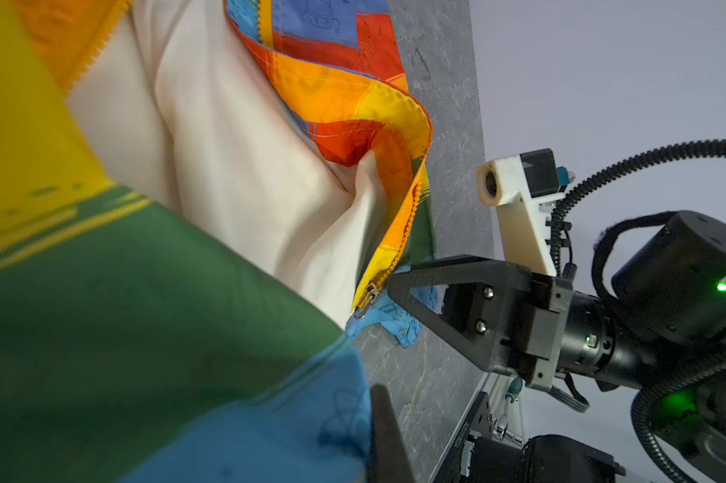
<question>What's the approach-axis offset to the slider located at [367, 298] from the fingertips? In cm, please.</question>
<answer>roughly 10.0 centimetres</answer>
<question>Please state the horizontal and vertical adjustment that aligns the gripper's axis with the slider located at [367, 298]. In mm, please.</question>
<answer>right: 10 millimetres and down: 41 millimetres</answer>
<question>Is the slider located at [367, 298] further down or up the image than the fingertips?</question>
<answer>up</answer>
